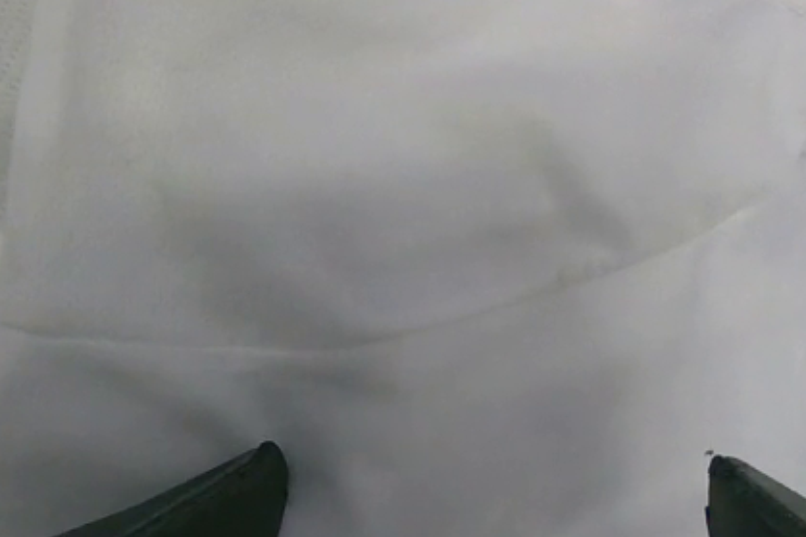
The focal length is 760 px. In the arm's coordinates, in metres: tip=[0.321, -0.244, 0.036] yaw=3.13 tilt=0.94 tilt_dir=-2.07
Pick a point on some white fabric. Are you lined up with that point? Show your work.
White fabric: pixel (506, 212)
Where the gripper would land, going straight down: (432, 449)
Gap right in the image ≈ 0.016 m
Gap up in the image ≈ 0.054 m
Image right, in the arm's axes = (cos(yaw), sin(yaw)) = (cos(3.13), sin(3.13)) = (-1.000, 0.012)
Image up, in the arm's axes = (-sin(yaw), cos(yaw)) = (-0.012, -1.000)
Move = gap right * image right + gap up * image up = 0.016 * (-1.000, 0.012) + 0.054 * (-0.012, -1.000) = (-0.017, -0.054) m
Goal = tip + move = (0.321, -0.244) + (-0.017, -0.054) = (0.304, -0.298) m
Length of the move = sqrt((-0.017)^2 + (-0.054)^2) = 0.057 m
Lined up (within 0.02 m)? 0.057 >= 0.02, so no
